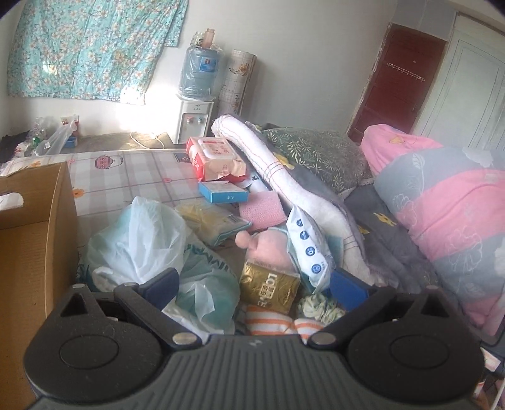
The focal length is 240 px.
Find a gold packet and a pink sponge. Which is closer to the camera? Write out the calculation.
Gold packet: at (270, 289), depth ≈ 28.7 cm
Pink sponge: at (262, 209), depth ≈ 45.1 cm
Compare the depths: 28.7 < 45.1
Closer: gold packet
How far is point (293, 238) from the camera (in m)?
0.342
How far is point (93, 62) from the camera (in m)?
1.140
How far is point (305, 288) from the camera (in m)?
0.307
